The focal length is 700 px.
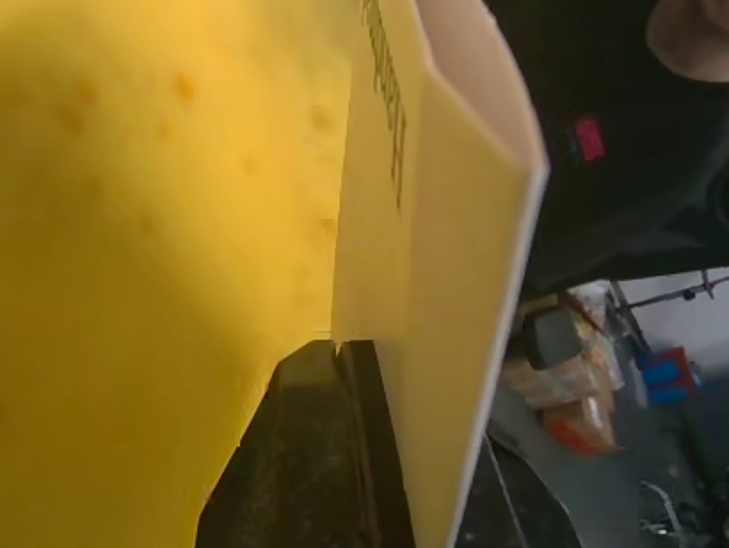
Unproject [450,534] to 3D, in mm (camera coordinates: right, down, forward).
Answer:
(7, 21, 56)

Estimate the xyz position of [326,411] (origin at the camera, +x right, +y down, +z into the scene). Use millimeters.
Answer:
(-4, 14, 70)

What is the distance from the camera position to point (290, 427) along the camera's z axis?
0.221 ft

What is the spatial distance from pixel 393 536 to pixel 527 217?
0.028 metres

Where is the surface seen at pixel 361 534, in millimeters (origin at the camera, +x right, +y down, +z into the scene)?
(0, 22, 58)

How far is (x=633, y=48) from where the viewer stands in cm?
79.8

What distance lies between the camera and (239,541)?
0.192 ft

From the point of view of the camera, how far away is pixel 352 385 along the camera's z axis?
7.2 centimetres

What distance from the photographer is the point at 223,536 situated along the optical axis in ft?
0.195

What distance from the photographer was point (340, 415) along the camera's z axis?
69 millimetres

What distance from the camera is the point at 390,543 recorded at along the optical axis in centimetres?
5.7

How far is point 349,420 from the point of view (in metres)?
0.068

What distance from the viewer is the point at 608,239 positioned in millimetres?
907
